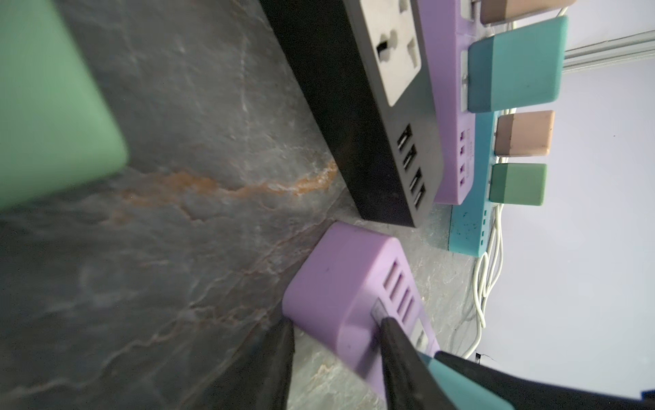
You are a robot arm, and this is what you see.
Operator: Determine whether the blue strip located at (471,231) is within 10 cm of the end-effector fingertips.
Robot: no
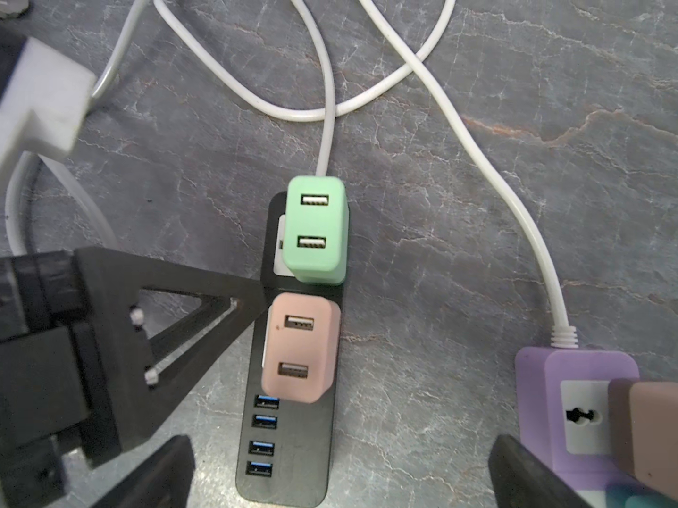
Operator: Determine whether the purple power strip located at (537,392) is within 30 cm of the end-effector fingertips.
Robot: yes
